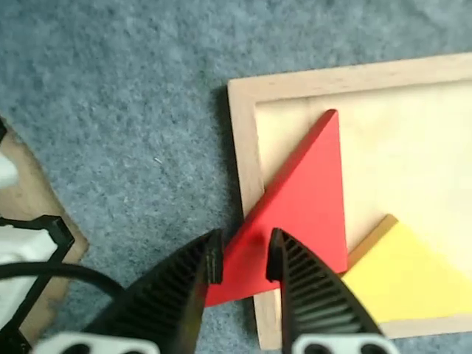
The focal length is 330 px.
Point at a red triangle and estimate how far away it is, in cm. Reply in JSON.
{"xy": [310, 200], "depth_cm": 13.0}
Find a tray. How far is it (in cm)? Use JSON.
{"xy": [243, 155], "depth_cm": 13.0}
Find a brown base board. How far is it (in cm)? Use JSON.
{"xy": [29, 190], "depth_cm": 14.6}
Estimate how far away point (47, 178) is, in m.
0.140
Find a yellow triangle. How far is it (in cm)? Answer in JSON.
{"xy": [398, 276], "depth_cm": 14.2}
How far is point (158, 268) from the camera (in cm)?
9.8
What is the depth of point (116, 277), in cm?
15.2
